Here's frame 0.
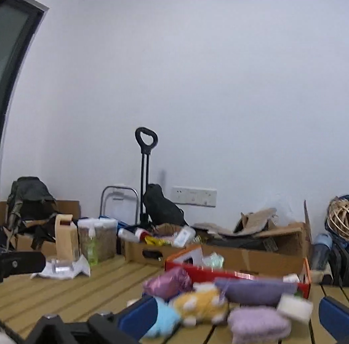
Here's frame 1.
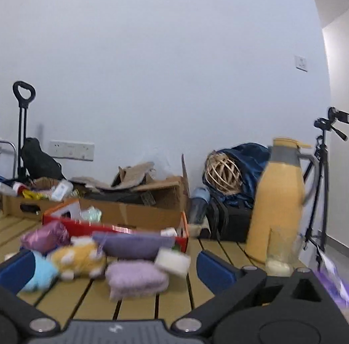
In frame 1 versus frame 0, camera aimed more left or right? Right
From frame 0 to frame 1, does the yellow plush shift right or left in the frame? Left
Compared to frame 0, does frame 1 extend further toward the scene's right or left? Right
